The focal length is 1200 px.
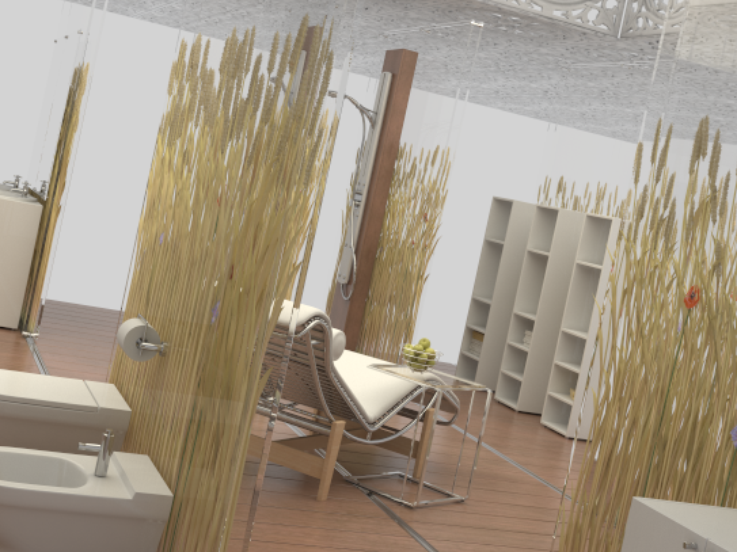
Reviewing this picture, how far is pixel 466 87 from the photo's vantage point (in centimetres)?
822

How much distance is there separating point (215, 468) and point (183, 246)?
3.18 ft

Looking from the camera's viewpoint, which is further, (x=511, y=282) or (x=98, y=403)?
(x=511, y=282)

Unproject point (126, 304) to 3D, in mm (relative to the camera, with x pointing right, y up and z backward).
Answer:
(-896, -104, -4492)

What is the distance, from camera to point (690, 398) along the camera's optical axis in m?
3.34

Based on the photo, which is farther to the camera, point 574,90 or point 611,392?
point 574,90

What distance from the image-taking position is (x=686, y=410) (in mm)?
3350

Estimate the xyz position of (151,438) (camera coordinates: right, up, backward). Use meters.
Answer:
(-0.67, -0.50, -3.74)

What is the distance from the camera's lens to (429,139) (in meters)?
8.48

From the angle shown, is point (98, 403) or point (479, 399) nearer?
point (98, 403)

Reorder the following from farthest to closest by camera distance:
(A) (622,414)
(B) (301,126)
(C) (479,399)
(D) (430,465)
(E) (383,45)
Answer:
1. (E) (383,45)
2. (C) (479,399)
3. (D) (430,465)
4. (A) (622,414)
5. (B) (301,126)

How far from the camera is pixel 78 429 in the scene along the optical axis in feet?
13.2

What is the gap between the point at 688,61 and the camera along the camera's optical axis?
11.8 ft

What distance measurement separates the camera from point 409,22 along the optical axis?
400 inches

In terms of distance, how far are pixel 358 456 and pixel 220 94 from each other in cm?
283

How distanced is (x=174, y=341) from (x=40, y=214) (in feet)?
13.5

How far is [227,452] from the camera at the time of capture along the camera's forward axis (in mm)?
2970

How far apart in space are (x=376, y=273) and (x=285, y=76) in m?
5.92

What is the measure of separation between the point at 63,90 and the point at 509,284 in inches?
142

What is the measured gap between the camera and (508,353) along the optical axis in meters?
8.83

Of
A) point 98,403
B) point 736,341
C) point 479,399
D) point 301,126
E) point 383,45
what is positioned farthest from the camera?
point 383,45

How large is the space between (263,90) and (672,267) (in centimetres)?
129

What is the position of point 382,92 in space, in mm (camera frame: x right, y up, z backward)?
(102, 1382, -9011)
